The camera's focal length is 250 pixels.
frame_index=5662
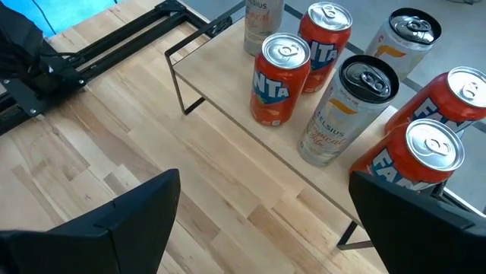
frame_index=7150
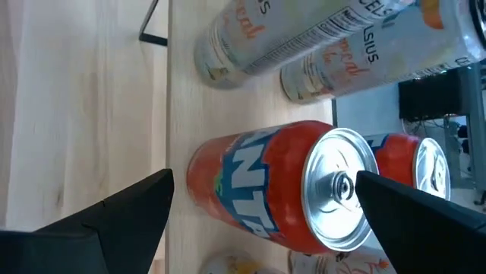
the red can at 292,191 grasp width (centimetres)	5.6
